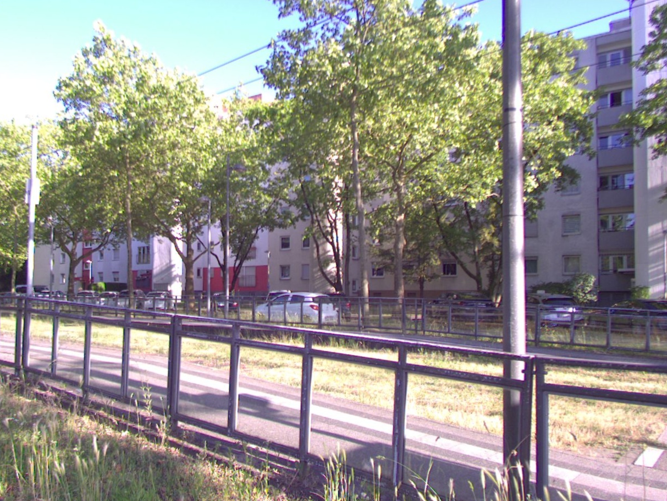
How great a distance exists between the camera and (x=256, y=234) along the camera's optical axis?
44521 millimetres

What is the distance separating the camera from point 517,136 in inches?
121

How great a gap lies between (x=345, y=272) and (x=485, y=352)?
115 feet

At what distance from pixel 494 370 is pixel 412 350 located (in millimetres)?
2943

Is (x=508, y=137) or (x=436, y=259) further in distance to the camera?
(x=436, y=259)

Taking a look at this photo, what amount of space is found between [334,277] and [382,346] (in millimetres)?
32375

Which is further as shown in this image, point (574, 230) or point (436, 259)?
point (436, 259)

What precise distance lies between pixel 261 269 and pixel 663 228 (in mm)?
32492

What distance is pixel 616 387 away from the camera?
27.7ft

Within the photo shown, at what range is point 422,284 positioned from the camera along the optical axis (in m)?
43.0

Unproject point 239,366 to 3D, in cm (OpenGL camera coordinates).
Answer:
(-176, -208, -996)

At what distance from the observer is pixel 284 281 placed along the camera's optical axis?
172 feet

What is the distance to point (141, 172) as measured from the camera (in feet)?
98.4

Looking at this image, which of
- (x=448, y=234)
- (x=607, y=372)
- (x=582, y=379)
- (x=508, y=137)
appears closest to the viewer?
(x=508, y=137)

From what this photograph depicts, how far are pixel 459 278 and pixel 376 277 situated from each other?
7.07m

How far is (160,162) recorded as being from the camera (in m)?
29.7

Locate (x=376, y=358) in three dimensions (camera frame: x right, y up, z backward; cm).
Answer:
(83, -210, -1116)

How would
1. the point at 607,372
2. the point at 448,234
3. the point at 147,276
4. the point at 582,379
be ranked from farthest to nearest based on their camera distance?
the point at 147,276, the point at 448,234, the point at 607,372, the point at 582,379

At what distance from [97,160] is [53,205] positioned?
878 cm

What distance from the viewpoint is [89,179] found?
3023cm

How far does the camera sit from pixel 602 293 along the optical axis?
133 ft

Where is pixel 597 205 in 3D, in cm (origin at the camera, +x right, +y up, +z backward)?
(1775, 290, -4052)

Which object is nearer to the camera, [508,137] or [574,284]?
[508,137]
